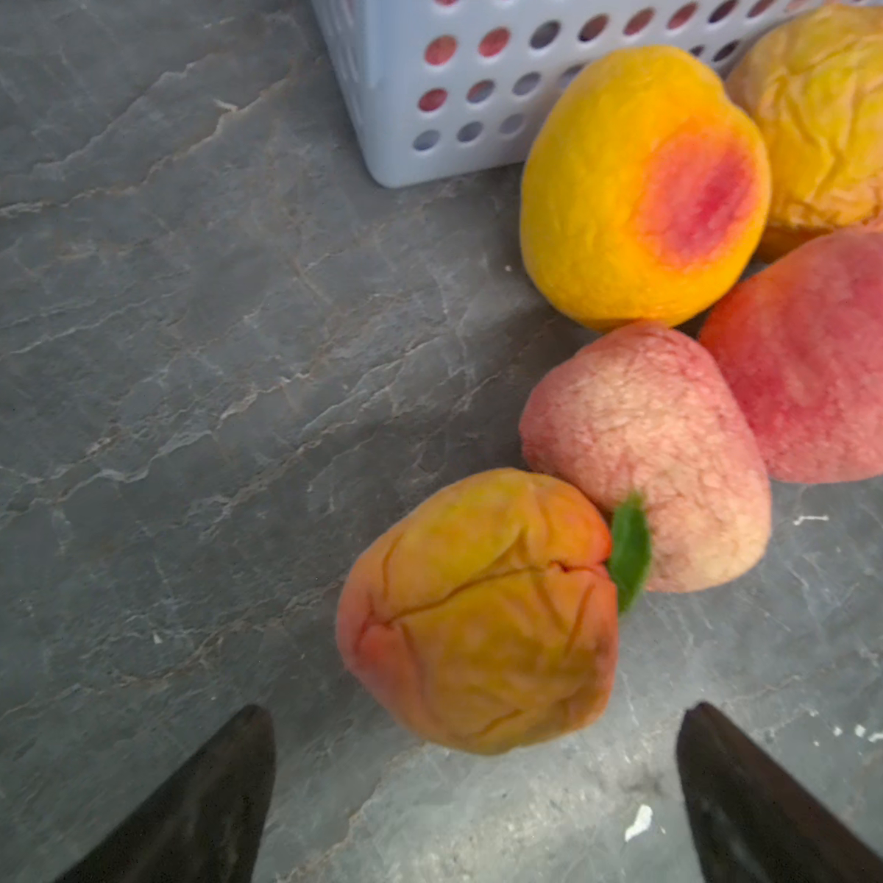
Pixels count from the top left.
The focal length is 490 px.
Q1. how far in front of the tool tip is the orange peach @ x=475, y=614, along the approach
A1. Looks like 0.016 metres.

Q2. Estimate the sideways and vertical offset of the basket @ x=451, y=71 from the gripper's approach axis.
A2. Go 0.006 metres to the left and 0.112 metres up.

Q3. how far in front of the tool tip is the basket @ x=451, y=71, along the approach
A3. Looks like 0.097 metres.

